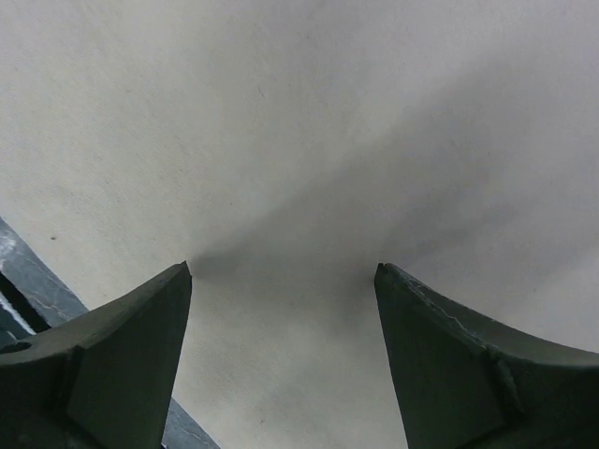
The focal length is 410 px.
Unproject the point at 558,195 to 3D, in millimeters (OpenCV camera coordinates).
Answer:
(94, -11, 149)

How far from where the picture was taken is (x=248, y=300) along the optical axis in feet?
0.52

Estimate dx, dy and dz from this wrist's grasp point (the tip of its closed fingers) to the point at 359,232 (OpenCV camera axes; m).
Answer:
(0.029, -0.014, 0.003)

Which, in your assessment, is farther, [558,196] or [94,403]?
[558,196]

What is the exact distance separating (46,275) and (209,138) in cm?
8.7

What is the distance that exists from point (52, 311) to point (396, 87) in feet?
0.52

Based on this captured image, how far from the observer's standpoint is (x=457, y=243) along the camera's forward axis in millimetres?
154

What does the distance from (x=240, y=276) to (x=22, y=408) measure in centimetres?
10.4

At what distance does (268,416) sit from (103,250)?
0.10 meters

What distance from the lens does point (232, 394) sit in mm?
169

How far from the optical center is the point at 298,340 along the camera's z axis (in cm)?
16.3

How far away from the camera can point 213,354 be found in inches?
6.50

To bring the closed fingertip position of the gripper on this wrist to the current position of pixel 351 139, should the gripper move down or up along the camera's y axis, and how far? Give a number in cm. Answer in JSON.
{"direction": "up", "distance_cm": 4.7}

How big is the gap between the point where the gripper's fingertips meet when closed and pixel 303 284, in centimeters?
1.3

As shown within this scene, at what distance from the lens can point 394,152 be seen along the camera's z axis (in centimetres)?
14.5

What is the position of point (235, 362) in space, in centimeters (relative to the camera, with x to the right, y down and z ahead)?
(-2.7, 5.7, 16.6)

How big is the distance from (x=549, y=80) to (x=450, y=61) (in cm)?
3.5

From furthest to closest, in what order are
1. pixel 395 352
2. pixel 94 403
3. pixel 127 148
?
pixel 127 148 → pixel 395 352 → pixel 94 403

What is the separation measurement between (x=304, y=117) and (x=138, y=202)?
2.74 inches

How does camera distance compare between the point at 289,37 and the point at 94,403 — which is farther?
the point at 289,37

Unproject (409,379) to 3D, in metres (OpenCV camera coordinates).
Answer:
(0.030, 0.042, 0.110)

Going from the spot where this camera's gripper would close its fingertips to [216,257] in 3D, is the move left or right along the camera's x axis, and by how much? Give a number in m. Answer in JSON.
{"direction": "left", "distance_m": 0.025}

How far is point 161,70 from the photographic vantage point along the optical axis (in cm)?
13.9

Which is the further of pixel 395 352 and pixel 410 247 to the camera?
pixel 410 247

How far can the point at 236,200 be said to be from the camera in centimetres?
15.0

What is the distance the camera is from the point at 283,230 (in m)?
0.15

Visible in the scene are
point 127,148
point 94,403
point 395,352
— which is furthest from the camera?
point 127,148
